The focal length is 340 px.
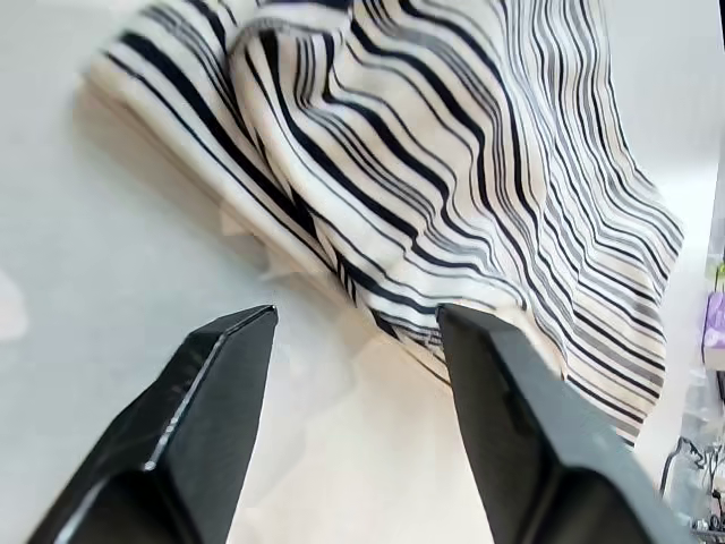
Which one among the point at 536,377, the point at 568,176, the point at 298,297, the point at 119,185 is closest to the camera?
the point at 536,377

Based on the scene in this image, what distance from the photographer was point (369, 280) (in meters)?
0.111

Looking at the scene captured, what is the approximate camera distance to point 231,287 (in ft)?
0.342

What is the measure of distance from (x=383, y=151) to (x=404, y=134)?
10mm

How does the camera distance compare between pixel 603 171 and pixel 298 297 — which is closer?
pixel 298 297

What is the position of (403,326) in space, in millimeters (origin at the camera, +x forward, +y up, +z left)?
(120, -12, -15)

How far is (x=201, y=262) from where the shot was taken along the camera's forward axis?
0.098 m

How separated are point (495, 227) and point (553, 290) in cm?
7.9

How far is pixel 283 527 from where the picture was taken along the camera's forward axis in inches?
4.88

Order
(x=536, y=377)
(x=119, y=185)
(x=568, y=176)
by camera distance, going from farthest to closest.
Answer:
(x=568, y=176), (x=119, y=185), (x=536, y=377)

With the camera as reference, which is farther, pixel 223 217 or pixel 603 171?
pixel 603 171

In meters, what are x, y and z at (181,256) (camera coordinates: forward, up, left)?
(0.095, 0.010, 0.049)

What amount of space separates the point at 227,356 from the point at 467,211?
10.8 cm

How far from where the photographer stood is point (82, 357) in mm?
86

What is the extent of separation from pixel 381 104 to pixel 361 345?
87 mm

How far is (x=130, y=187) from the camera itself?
0.087m

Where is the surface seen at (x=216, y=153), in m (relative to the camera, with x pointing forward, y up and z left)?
(0.089, 0.036, 0.037)

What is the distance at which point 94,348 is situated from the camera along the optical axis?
88mm

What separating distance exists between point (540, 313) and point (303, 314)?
13.9cm

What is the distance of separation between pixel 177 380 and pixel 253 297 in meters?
0.049

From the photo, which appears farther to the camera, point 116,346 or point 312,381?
point 312,381

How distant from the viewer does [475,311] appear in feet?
0.285

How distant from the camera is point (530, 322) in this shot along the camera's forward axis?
178mm
